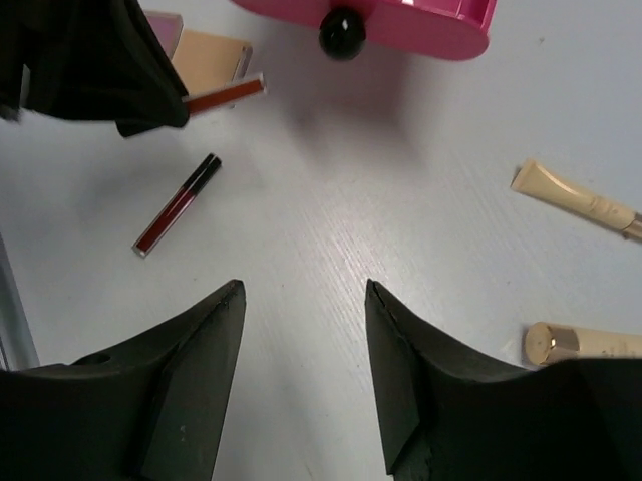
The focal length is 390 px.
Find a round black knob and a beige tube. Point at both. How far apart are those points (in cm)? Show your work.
Round black knob: at (342, 35), depth ≈ 23.9 cm
Beige tube: at (538, 182), depth ≈ 33.8 cm
Offset in the image plane ≈ 19.0 cm
Depth offset = 33.8 − 23.9 = 9.9 cm
Distance = √(offset in the image plane² + depth offset²) = √(19.0² + 9.9²) = 21.4 cm
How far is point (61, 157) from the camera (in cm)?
34.8
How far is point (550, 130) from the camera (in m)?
0.359
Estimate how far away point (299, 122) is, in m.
0.359
